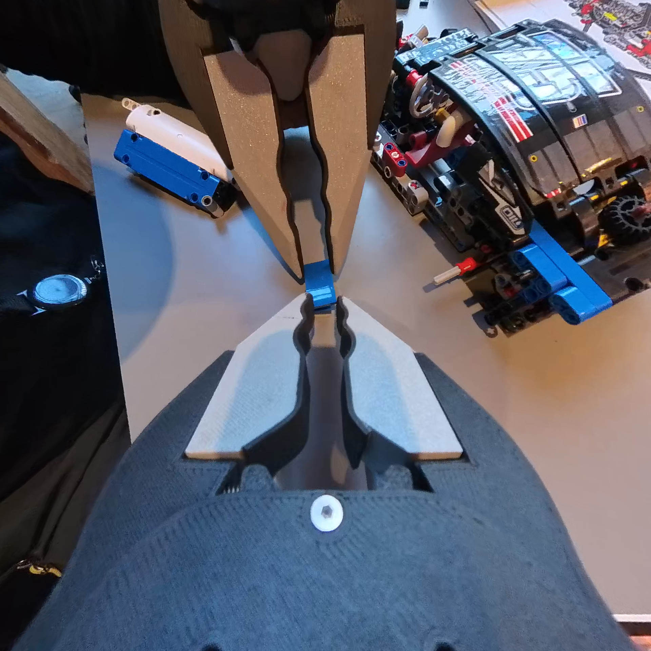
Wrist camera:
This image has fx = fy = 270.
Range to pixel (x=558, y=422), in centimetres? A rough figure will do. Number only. 14
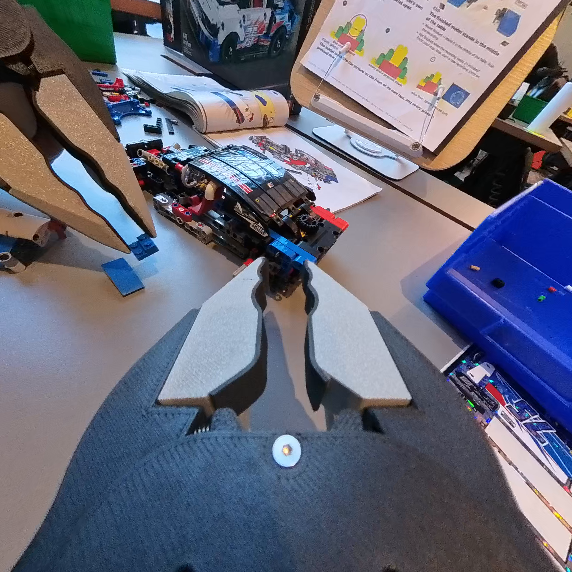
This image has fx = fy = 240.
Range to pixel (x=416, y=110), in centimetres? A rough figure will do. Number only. 39
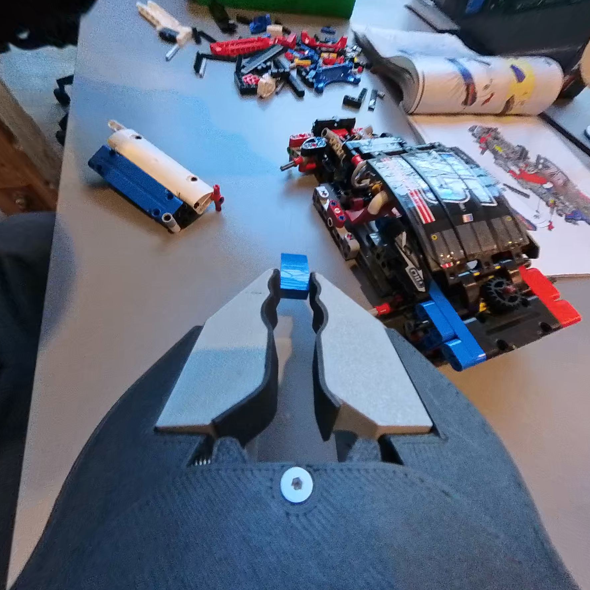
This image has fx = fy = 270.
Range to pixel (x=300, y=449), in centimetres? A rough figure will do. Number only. 15
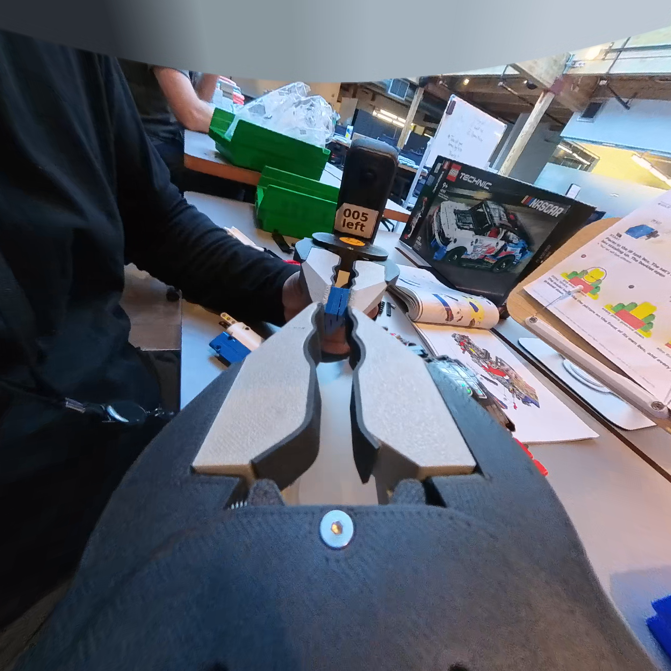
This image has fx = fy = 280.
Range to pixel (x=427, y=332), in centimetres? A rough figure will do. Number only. 50
